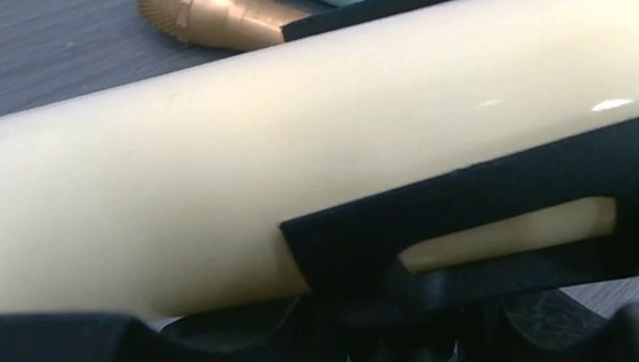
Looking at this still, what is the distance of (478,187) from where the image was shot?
0.059 m

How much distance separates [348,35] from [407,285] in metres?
0.031

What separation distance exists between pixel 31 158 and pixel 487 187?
0.189ft

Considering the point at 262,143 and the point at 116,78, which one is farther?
the point at 116,78

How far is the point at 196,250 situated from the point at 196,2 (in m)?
0.298

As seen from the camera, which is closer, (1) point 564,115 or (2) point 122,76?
(1) point 564,115

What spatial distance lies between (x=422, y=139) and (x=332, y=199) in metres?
0.012

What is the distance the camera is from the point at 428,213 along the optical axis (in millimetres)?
61

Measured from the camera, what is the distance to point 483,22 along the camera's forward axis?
6.3 cm

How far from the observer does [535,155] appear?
5.7cm

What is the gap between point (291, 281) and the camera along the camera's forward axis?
2.83 inches

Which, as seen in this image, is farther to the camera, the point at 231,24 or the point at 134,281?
the point at 231,24

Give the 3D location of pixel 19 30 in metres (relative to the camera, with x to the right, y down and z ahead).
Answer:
(-0.176, -0.090, 0.368)

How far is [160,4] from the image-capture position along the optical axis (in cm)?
34.3

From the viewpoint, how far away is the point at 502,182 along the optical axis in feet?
0.191

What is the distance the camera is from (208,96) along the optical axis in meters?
0.073

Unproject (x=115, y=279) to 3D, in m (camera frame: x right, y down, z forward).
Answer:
(-0.024, 0.012, 0.075)

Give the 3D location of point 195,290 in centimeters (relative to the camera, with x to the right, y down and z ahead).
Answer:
(-1.5, 1.3, 7.4)

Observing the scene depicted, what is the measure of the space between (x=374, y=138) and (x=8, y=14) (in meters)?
0.378

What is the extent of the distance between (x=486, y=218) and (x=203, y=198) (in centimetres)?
3.2

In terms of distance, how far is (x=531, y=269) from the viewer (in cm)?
6.4
